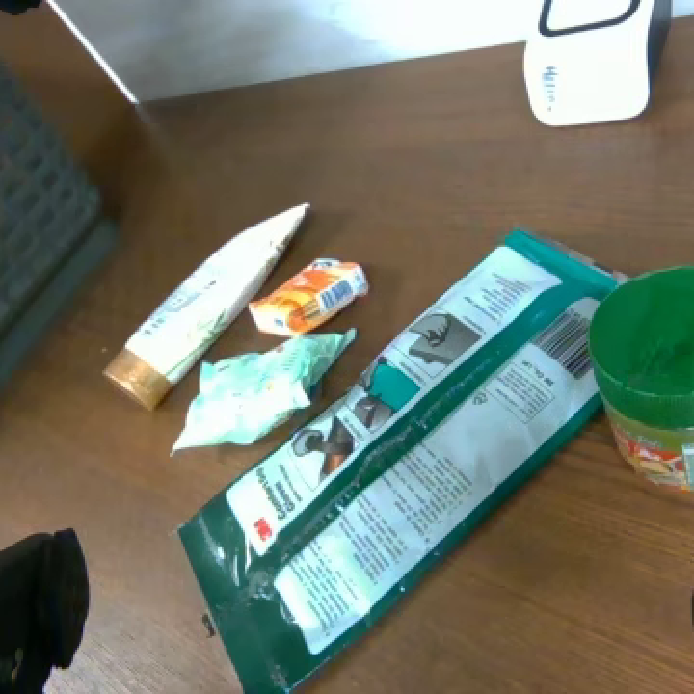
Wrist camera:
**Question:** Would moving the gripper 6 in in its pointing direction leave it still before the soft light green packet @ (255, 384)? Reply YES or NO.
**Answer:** YES

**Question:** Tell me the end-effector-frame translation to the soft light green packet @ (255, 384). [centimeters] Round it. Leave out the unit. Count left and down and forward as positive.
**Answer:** +8, +12, +29

